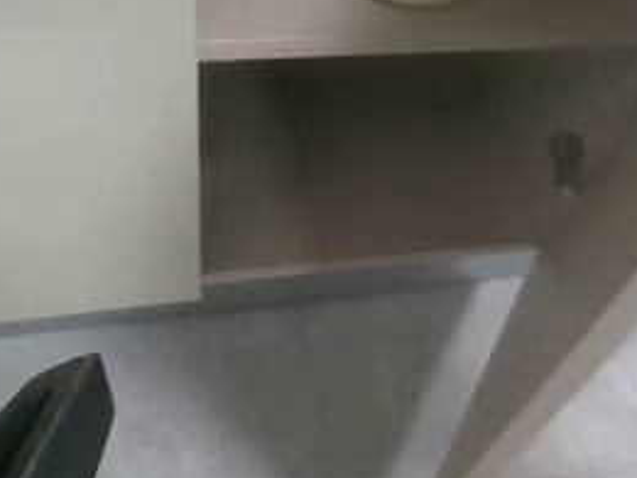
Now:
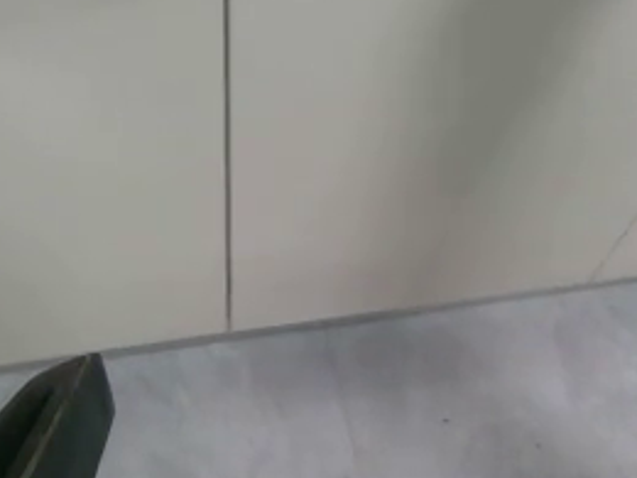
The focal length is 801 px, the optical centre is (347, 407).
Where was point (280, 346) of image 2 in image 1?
[254, 320]
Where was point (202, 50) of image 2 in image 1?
[174, 8]
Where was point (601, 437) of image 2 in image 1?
[564, 413]
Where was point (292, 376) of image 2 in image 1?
[265, 348]
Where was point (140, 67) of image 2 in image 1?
[116, 22]
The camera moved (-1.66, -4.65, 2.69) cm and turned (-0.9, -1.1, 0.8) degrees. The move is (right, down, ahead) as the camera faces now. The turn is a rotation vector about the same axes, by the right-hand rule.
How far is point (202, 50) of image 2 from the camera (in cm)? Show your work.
Match in image 1: (174, 8)
Lens distortion: small
With the camera's turn undone = (174, 8) rotated by (0.9, 1.1, -0.8) degrees = (183, -4)
Parallax in y = -4 − 50 = -54 px
Pixels from centre = -4 − 407 = -411 px
Depth = (focal length × move down − pixels from centre × move ahead) / parallax = (801 × (-4.65) − (-411) × 2.69) / (-54) = (-3724.65 − (-1105.59)) / (-54) = -2619.06 / (-54) = 48.5 cm
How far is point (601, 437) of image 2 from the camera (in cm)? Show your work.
Match in image 1: (564, 413)
Lens distortion: small
With the camera's turn undone = (564, 413) rotated by (0.9, 1.1, -0.8) degrees = (581, 397)
Parallax in y = 397 − 437 = -40 px
Pixels from centre = 397 − 407 = -10 px
Depth = (focal length × move down − pixels from centre × move ahead) / parallax = (801 × (-4.65) − (-10) × 2.69) / (-40) = (-3724.65 − (-26.9)) / (-40) = -3697.75 / (-40) = 92.4 cm
